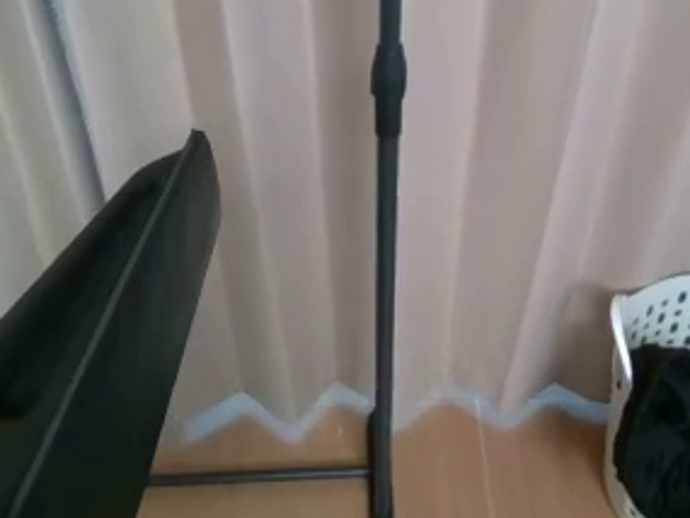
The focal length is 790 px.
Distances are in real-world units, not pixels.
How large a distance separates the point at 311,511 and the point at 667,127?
808mm

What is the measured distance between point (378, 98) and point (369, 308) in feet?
1.84

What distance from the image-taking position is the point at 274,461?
1.38 m

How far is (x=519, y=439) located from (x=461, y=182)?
515 mm

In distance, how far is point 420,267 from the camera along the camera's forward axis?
3.893 feet

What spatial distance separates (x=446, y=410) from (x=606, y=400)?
0.29 meters

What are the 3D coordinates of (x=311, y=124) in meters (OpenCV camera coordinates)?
(-0.041, -0.179, 1.051)

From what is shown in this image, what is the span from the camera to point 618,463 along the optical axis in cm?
99.9

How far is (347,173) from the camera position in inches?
43.23

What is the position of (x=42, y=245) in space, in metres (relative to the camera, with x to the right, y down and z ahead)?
(-0.428, -0.022, 1.203)

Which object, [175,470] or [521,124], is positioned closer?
[521,124]

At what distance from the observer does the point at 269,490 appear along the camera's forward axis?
1.33 m

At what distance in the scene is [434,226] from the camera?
115.2 centimetres

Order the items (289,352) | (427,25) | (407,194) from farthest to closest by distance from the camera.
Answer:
(289,352)
(407,194)
(427,25)

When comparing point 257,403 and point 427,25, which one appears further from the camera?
point 257,403

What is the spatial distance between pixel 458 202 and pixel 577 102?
0.870 feet

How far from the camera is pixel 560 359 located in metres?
1.37

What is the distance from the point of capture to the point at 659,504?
96.8cm

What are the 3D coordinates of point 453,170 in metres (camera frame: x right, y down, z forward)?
(0.157, -0.126, 1.105)

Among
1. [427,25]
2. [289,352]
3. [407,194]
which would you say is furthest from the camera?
[289,352]

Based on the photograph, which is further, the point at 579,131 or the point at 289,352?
the point at 289,352

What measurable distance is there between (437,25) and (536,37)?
121 mm

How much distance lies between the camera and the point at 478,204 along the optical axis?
45.32 inches
